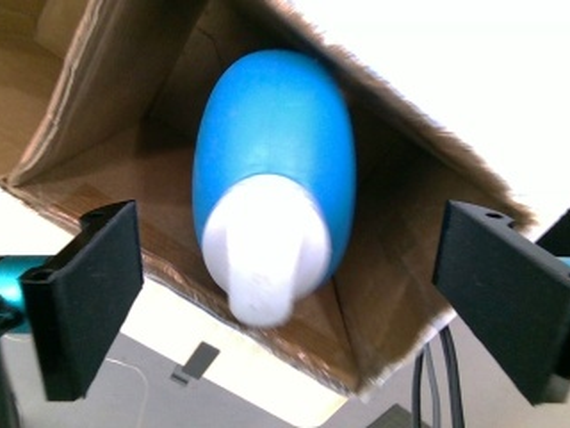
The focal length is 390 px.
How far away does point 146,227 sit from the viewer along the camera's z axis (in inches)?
6.09

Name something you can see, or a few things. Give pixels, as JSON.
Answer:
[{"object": "blue bottle", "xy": [275, 168]}]

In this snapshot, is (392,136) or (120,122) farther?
(392,136)

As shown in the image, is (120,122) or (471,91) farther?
(471,91)

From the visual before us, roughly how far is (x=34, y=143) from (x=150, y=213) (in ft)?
0.183

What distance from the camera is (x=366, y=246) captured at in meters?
0.227

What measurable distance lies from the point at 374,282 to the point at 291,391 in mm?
255

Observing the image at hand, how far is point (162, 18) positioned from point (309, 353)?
6.44 inches

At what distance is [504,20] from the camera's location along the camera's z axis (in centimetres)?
25.7

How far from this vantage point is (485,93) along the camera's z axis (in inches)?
10.74

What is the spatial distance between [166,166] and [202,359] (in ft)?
0.772

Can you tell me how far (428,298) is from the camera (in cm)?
15.5

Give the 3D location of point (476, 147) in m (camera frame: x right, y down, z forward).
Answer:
(0.136, -0.048, 0.286)

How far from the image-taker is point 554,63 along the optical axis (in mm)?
267

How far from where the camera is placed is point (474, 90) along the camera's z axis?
0.891 ft

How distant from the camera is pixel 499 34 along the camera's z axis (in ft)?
0.852

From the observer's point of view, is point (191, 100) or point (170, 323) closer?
point (191, 100)

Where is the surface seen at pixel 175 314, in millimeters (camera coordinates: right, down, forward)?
(-102, 93, 351)
